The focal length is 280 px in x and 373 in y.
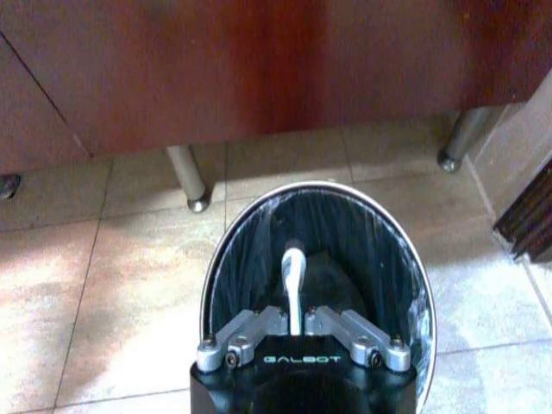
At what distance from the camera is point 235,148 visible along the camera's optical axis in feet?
2.329

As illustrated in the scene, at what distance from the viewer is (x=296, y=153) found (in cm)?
69.1

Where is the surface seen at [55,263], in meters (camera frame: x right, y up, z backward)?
(-0.484, -0.081, -0.608)

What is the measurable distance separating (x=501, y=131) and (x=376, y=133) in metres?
0.249

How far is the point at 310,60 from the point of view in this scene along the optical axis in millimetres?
397

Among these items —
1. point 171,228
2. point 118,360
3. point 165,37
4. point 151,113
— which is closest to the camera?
point 165,37

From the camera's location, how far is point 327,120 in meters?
0.471

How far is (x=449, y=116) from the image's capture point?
0.714 metres

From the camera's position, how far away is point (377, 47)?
1.287ft

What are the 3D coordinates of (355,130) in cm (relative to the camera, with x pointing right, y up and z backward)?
(19.7, 15.8, -71.2)

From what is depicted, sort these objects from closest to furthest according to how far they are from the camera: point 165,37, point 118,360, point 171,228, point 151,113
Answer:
point 165,37 < point 151,113 < point 118,360 < point 171,228

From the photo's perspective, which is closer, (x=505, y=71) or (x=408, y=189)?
(x=505, y=71)

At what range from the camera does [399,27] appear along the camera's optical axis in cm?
37.7

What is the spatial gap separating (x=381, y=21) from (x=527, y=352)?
18.94 inches

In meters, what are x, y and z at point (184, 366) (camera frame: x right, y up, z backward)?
(-0.170, -0.207, -0.507)

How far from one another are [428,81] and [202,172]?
1.622ft

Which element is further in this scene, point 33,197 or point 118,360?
point 33,197

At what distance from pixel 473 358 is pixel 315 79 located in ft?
1.450

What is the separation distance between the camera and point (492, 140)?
577 mm

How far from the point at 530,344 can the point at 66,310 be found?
866mm

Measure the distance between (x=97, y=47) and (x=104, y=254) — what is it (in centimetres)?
37.2

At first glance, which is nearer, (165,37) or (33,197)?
(165,37)

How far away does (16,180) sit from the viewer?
69.9 cm
